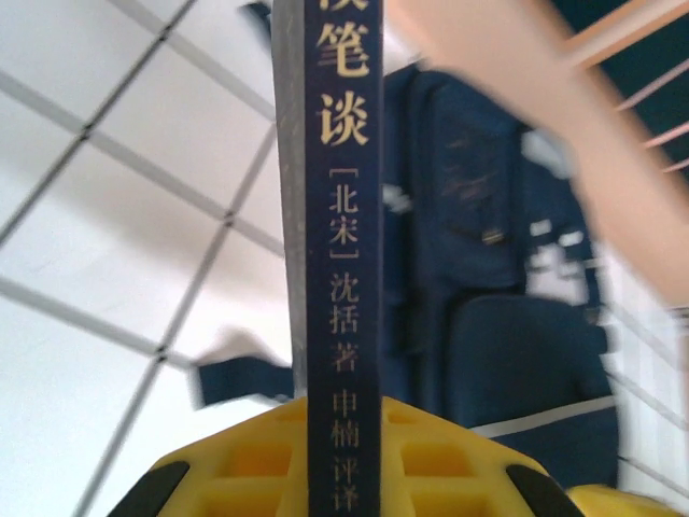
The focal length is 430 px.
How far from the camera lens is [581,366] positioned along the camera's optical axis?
415mm

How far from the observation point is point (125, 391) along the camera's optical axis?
0.236 meters

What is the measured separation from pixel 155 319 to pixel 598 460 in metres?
0.402

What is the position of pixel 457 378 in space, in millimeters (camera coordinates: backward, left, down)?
(-307, -83, 85)

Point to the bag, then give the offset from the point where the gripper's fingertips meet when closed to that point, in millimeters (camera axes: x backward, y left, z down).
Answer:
(506, 323), offset (-260, -135, 18)

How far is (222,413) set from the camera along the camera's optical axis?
264mm

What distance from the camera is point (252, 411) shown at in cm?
27.5

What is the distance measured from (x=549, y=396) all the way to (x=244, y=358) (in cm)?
26.6

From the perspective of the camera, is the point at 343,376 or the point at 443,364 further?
the point at 443,364

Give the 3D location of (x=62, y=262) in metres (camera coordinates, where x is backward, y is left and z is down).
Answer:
(-0.233, 0.154, 0.001)

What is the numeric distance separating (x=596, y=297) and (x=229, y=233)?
0.419 meters

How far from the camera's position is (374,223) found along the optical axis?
0.179ft

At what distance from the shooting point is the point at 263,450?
0.071 metres

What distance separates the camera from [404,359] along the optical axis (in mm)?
312

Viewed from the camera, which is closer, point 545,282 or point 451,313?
point 451,313

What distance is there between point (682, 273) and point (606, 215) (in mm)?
201

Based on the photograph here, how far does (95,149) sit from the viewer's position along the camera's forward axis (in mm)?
257

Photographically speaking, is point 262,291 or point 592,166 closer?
point 262,291
